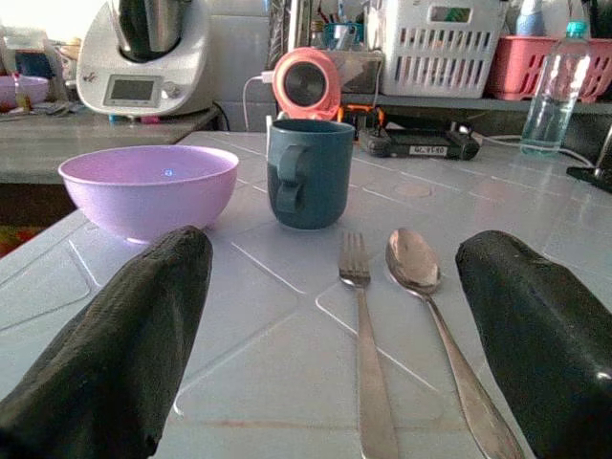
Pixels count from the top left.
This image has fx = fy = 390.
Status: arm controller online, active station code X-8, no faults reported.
Which of the spoon @ 421,277 and the fork @ 368,355 is at the front, depth-wise? Tell me briefly. -> The fork.
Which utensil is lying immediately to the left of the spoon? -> The fork is lying immediately to the left of the spoon.
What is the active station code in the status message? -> The active station code is X-8.
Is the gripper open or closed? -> The gripper is open.
Camera distance of the spot at pixel 279,397? Answer in cm. Tell me briefly. -> Approximately 18.4cm.
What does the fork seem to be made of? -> The fork seems to be made of metal.
Which one is farther, camera-wise: the spot at pixel 410,426 or the spot at pixel 350,296? Tell me briefly. -> I think the spot at pixel 350,296.
